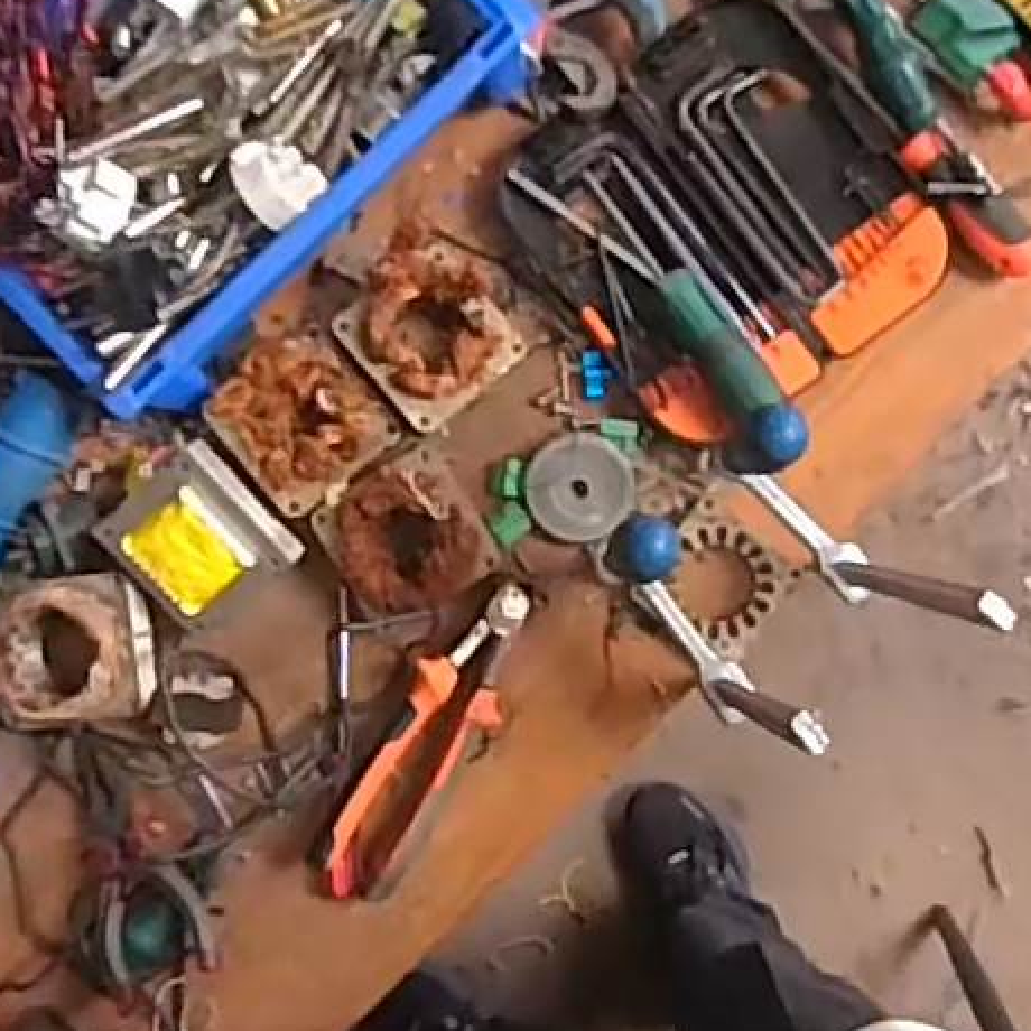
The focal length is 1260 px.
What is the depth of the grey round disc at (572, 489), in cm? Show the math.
Opposite edges: (579, 430), (579, 547)
True span across the view ≈ 6.8 cm
Apparent span = 547 − 430 = 117 px
Distance from the camera = focal length × true span ÷ apparent span = 1260 × 6.8 ÷ 117 = 73.2 cm
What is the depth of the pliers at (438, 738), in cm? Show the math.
Opposite edges: (515, 579), (343, 900)
True span across the view ≈ 20.6 cm
Apparent span = √((515 − 343)² + (900 − 579)²) = 364 px
Distance from the camera = focal length × true span ÷ apparent span = 1260 × 20.6 ÷ 364 = 71.3 cm
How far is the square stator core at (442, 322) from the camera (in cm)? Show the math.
Opposite edges: (377, 257), (488, 388)
True span across the view ≈ 9.8 cm
Apparent span = √((488 − 377)² + (388 − 257)²) = 172 px
Distance from the camera = focal length × true span ÷ apparent span = 1260 × 9.8 ÷ 172 = 71.8 cm
